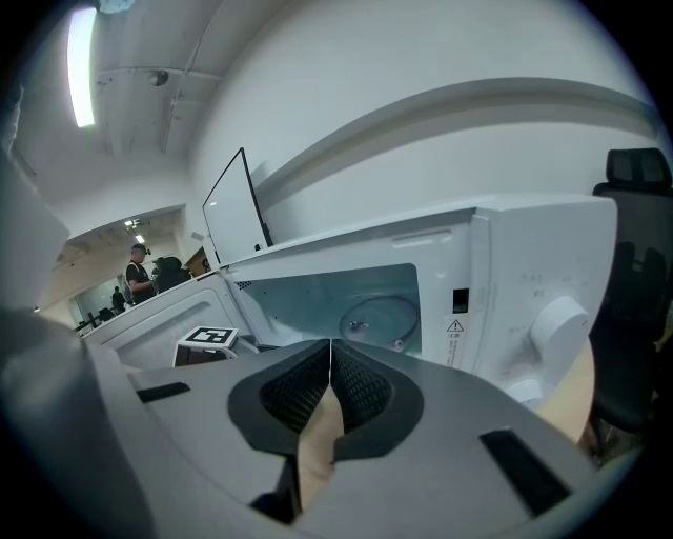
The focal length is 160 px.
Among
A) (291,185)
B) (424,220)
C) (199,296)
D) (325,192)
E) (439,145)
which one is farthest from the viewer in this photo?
(291,185)

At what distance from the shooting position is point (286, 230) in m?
1.273

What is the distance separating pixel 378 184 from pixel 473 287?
84.3 centimetres

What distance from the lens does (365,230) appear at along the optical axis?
4.62 inches

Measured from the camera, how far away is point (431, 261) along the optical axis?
10.4 cm

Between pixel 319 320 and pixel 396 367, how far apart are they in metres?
0.350

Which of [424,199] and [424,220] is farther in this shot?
[424,199]

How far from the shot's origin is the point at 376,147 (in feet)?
2.337

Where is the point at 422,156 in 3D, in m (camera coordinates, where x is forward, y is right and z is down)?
(0.620, 0.414, -0.529)

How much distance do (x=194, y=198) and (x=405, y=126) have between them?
9.569 feet

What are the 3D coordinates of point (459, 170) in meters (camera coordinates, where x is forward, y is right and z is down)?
(0.554, 0.563, -0.441)

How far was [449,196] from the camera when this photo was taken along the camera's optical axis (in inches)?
24.52

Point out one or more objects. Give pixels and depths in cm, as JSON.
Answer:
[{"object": "small warning-triangle label", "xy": [454, 327], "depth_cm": 11.0}, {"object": "plate", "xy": [381, 315], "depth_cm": 34.9}]

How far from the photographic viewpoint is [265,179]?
101.0 cm

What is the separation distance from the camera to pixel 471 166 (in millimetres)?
515

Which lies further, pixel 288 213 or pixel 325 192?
pixel 288 213

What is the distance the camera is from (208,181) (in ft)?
4.873

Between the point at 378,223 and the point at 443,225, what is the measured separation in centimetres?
4.5
